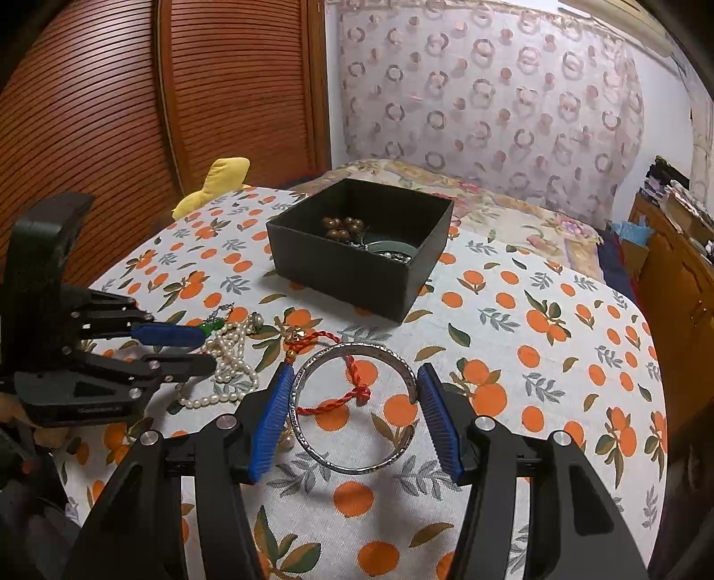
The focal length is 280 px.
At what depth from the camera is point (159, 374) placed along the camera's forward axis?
0.129 metres

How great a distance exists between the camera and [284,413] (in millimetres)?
99

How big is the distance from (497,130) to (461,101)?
324 mm

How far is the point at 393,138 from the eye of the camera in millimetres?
1854

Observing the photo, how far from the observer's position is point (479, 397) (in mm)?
160

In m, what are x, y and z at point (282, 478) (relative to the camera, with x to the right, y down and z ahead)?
(-0.041, 0.099, 0.126)

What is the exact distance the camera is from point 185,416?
0.491ft

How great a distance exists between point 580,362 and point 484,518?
20.5 centimetres

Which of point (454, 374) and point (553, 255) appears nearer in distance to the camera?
point (454, 374)

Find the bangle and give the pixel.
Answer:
[357,405]

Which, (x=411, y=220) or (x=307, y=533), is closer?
(x=307, y=533)

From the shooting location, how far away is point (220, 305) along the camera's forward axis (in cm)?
22.7

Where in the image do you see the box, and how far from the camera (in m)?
(352,267), 0.196 m

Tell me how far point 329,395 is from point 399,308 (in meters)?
0.079

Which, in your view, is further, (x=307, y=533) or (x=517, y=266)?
(x=517, y=266)

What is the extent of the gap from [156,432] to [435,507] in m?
0.135

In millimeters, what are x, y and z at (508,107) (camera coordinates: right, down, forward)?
(1028, -1305, 1288)

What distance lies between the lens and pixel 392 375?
17.6cm

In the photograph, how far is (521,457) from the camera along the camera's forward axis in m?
0.062
